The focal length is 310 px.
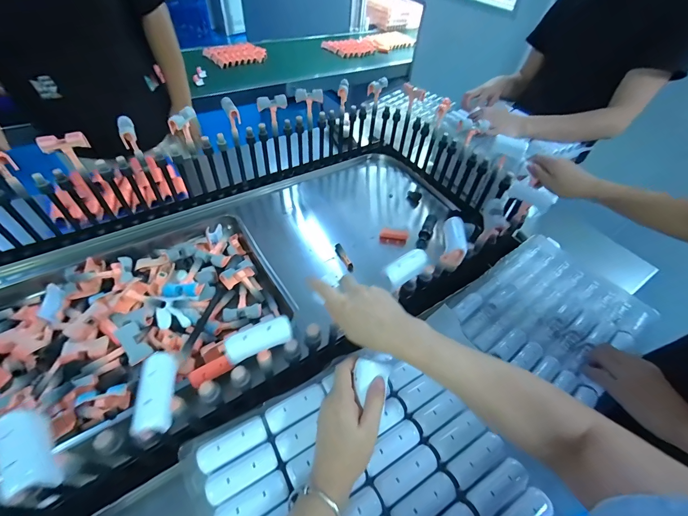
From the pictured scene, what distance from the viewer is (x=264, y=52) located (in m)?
1.867

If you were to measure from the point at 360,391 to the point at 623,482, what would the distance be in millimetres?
235

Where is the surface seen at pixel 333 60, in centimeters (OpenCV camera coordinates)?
(-6.8, -128.9, 201.6)

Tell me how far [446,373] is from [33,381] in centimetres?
69.9

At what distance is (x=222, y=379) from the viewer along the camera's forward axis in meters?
0.419

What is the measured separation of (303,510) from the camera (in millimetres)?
298

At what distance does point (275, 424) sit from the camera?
373mm

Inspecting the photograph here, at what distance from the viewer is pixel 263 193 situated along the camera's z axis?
1.048m

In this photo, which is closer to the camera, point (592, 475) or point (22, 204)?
point (592, 475)

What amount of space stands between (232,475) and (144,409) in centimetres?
11.9

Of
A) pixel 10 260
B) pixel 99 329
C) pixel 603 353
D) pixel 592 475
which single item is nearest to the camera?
pixel 592 475

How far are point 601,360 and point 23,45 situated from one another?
136.0 cm

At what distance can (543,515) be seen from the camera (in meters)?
0.324

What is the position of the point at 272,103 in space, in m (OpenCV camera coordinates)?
(-0.186, -0.401, 0.800)

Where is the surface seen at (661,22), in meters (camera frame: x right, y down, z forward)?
(0.831, -0.618, 0.810)

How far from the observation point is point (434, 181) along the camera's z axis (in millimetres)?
1012

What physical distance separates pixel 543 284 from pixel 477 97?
2.161ft

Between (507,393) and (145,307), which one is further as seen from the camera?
(145,307)

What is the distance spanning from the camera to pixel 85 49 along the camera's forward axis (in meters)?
0.782

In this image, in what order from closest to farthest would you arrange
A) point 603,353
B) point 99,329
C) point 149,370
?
point 149,370, point 603,353, point 99,329

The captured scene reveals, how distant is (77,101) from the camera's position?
0.823 m

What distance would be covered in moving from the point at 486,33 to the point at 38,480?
2.146m

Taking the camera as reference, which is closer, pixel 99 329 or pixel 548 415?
pixel 548 415
